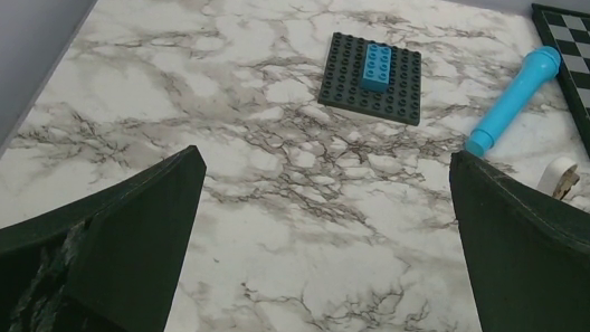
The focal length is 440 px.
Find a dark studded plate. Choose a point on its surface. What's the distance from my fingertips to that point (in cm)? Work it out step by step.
Where the fingertips would meet: pixel (323, 161), depth ≈ 14.9 cm
Dark studded plate: pixel (341, 92), depth ≈ 54.3 cm
Ahead = object depth - fingertip depth = 54.3 - 14.9 = 39.4 cm
Right of the fingertips ≈ 0.5 cm
Down from the fingertips ≈ -3.6 cm
Distance = √(ahead² + right² + down²) = √(39.4² + 0.5² + (-3.6)²) = 39.6 cm
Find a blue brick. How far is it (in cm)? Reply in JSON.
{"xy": [378, 60], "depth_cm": 56.1}
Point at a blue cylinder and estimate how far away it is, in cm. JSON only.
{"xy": [542, 64], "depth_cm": 60.7}
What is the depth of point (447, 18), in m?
0.704
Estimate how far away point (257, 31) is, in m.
0.597
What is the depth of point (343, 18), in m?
0.652
